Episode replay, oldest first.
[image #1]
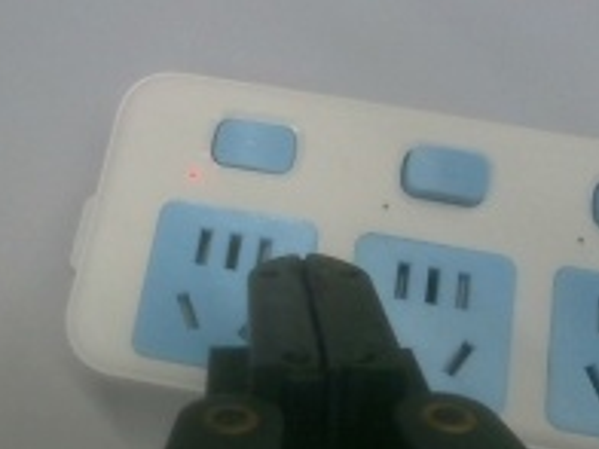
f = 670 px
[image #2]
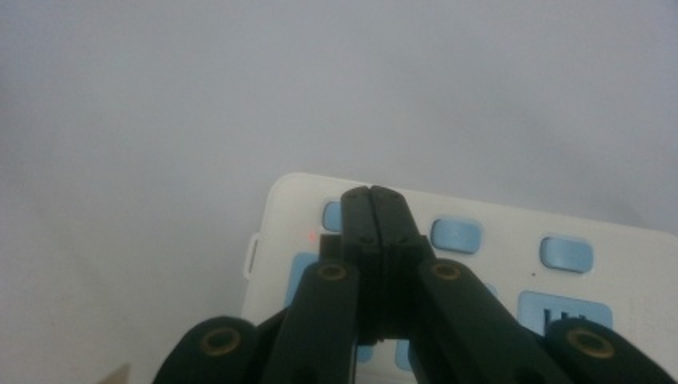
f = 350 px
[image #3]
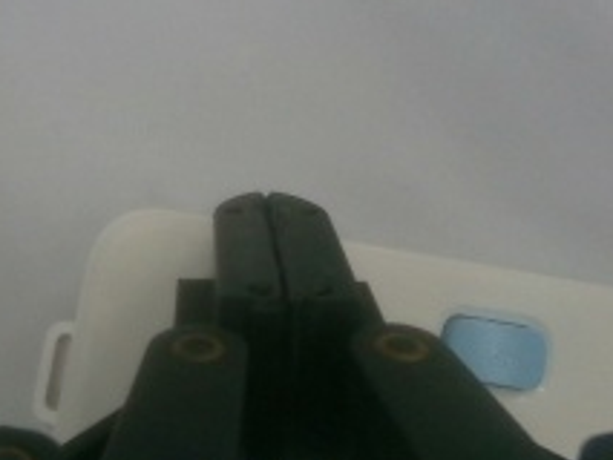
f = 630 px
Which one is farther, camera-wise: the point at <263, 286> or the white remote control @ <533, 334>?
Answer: white remote control @ <533, 334>
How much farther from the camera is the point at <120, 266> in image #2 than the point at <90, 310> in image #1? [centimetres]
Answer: 2.6
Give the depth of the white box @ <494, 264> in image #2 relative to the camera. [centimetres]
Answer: 13.1
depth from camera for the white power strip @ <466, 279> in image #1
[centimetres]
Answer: 14.3
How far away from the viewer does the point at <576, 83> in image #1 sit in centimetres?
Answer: 19.5
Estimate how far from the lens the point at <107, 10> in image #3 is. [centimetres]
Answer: 14.2
